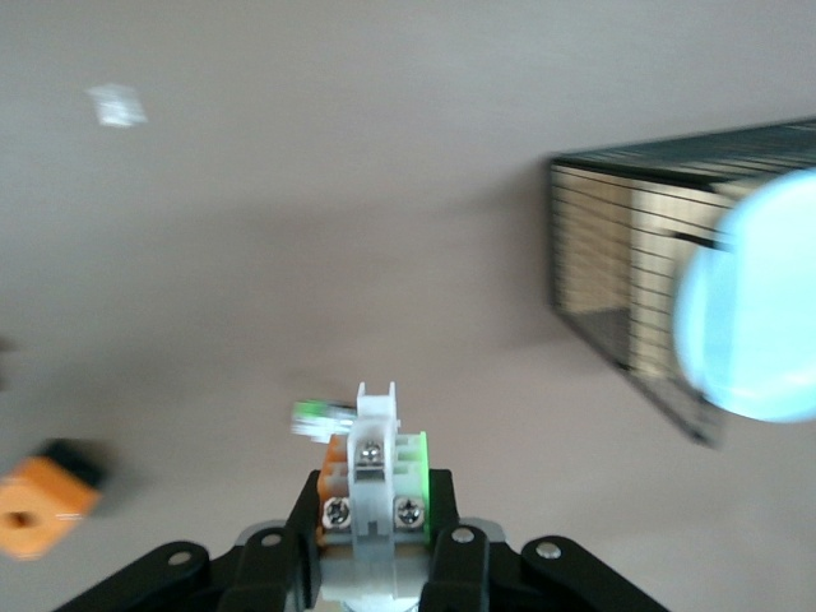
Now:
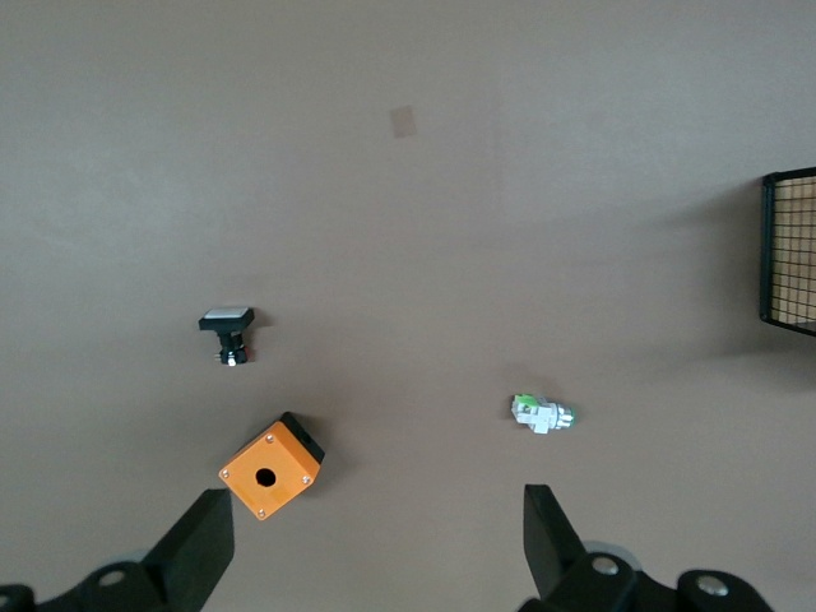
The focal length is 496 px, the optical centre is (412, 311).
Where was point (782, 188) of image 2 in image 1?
[567, 175]
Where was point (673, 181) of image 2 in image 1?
[449, 166]
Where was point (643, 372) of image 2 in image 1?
[435, 369]
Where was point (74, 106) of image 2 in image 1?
out of view
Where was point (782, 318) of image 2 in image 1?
[567, 307]
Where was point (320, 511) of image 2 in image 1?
[118, 528]
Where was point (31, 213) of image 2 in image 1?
out of view
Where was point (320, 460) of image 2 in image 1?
[95, 487]
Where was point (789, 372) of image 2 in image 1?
[583, 358]
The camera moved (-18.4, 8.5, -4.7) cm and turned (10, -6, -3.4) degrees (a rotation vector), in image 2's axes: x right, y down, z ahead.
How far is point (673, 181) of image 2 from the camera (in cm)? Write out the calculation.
In image 1: (449, 166)
Lens distortion: small
With the camera's turn undone = (449, 166) rotated by (-10, 6, 3.4) degrees = (506, 259)
Disparity in x = 506 - 673 = -167 px
Pixels from centre = 506 - 412 = 94 px
Depth = (focal length * move right - pixels from centre * move ahead) / disparity = (496 * (-18.4) - 94 * (-4.7)) / (-167) = (-9126.4 - (-441.8)) / (-167) = -8684.6 / (-167) = 52.0 cm
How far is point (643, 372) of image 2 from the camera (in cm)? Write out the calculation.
In image 1: (435, 369)
Lens distortion: small
With the camera's turn undone = (435, 369) rotated by (-10, 6, 3.4) degrees = (483, 464)
Disparity in x = 483 - 643 = -160 px
Pixels from centre = 483 - 412 = 71 px
Depth = (focal length * move right - pixels from centre * move ahead) / disparity = (496 * (-18.4) - 71 * (-4.7)) / (-160) = (-9126.4 - (-333.7)) / (-160) = -8792.7 / (-160) = 55.0 cm
